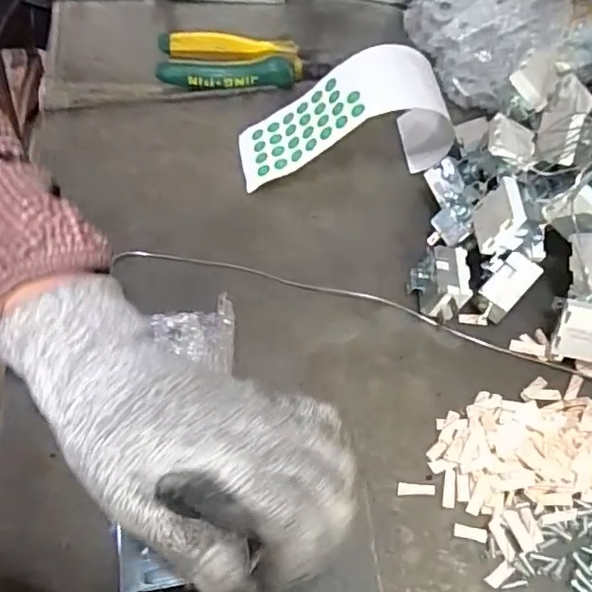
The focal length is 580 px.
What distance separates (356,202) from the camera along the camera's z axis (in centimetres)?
42.3

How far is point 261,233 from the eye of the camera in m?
0.406

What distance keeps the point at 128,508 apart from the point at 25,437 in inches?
5.53

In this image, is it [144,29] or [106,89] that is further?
[144,29]

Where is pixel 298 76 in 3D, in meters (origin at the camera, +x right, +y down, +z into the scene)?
(0.004, -0.173, 0.492)

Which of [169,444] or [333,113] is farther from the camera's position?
[333,113]

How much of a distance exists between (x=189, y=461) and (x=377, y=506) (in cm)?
14.0

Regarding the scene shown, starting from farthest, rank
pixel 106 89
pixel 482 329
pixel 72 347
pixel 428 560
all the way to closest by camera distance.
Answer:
pixel 106 89 > pixel 482 329 > pixel 428 560 > pixel 72 347

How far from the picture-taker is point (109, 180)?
433 mm

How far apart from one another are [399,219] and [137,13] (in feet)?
1.062

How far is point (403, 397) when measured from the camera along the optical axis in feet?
1.116

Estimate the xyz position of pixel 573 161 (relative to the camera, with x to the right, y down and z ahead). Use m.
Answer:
(0.175, -0.082, 0.364)

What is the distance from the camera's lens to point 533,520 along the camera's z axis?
0.290 meters

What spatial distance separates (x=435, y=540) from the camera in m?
0.291

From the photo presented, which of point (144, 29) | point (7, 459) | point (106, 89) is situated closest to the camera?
point (7, 459)

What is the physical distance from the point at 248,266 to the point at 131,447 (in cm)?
19.6

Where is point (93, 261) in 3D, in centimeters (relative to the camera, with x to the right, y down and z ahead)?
(-9.5, -1.5, 28.4)

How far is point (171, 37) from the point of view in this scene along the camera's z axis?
0.491 metres

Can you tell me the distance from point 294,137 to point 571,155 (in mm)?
184

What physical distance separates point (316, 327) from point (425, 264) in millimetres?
79

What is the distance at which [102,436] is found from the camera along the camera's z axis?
221 mm

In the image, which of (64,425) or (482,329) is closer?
(64,425)

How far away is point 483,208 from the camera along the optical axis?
14.13 inches
